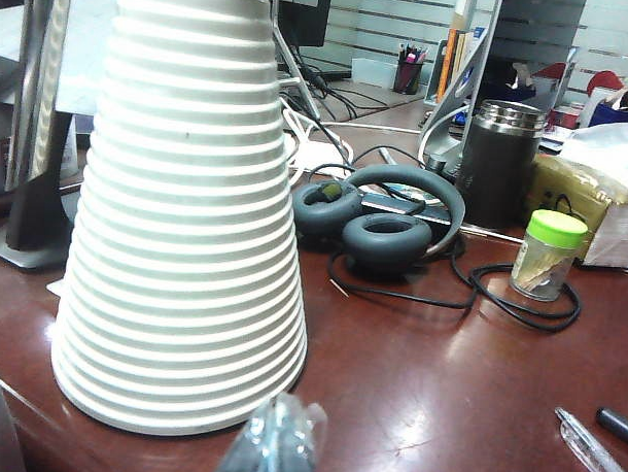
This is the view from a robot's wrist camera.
Which object lies further away from the lens, the spot at pixel <561, 116> or the ribbed white cone located at <183, 226>?
The spot at pixel <561, 116> is the farther one.
Range to the spot at pixel <557, 281> (mm)?
It's about 461 mm away.
Compute the depth of the spot at pixel <208, 287> in camera coordinates. [mm]
Around 249 mm.
